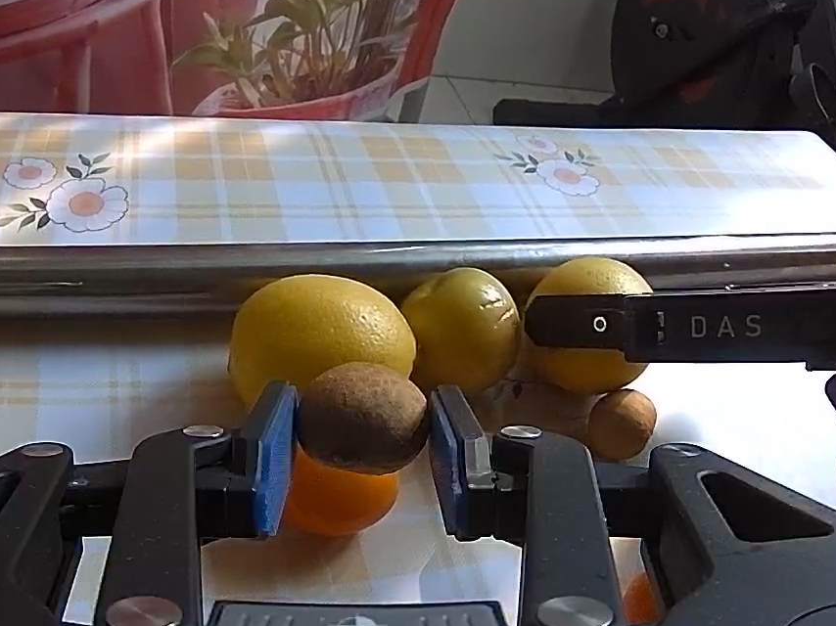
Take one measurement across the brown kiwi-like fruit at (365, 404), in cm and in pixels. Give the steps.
True span ≈ 2.2 cm
Edges: (353, 470), (373, 364)
Span in the image = √((373 − 353)² + (470 − 364)²) = 108 px
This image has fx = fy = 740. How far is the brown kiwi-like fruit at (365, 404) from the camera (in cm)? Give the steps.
Distance = focal length × true span / span in the image = 740 × 2.2 / 108 = 15.1 cm
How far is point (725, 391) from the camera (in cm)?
30.5
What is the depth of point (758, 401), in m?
0.303
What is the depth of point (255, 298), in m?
0.239
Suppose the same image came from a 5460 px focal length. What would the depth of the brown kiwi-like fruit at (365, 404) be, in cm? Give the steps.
Distance = focal length × true span / span in the image = 5460 × 2.2 / 108 = 111.2 cm
